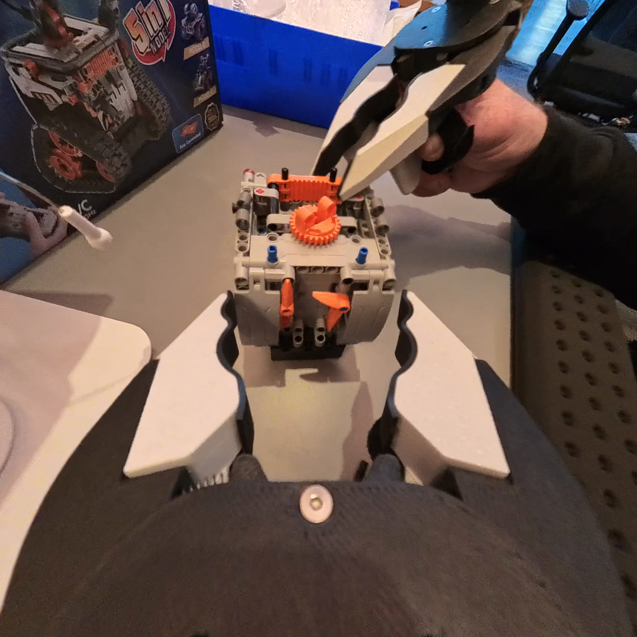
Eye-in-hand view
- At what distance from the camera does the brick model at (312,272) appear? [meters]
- 0.138 meters.
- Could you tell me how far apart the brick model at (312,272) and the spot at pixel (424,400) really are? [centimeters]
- 8.6 centimeters.
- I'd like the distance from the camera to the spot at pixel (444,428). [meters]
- 0.066 meters.
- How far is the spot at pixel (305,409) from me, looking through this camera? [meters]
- 0.200 meters.
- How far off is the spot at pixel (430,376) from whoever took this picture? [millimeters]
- 81 millimeters.
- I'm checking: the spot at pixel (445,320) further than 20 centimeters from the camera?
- Yes.
